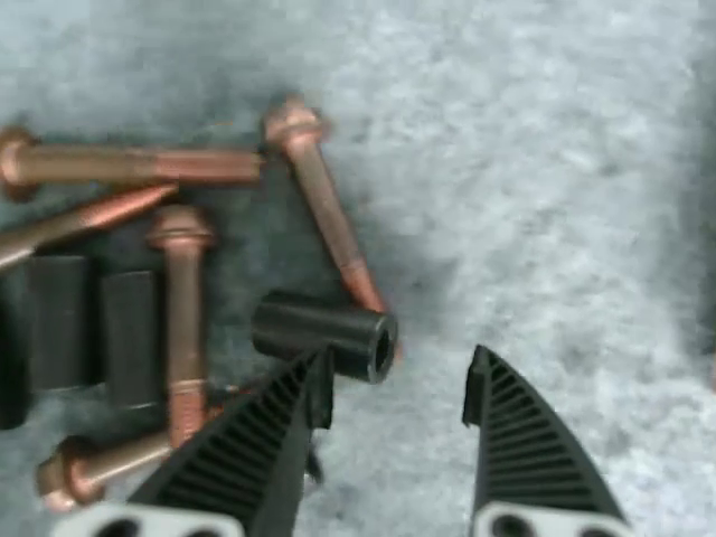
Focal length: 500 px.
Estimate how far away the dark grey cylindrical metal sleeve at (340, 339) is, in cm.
13.2
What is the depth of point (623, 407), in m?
0.141
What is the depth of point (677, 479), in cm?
14.1
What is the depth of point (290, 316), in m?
0.130
